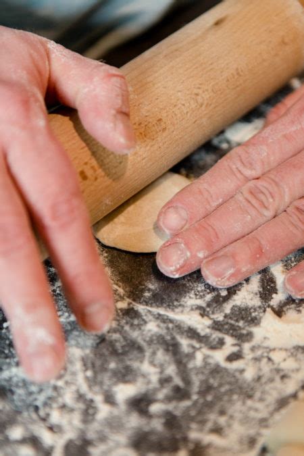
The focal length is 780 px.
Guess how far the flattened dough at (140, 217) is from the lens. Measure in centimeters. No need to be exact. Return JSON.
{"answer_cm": 39}
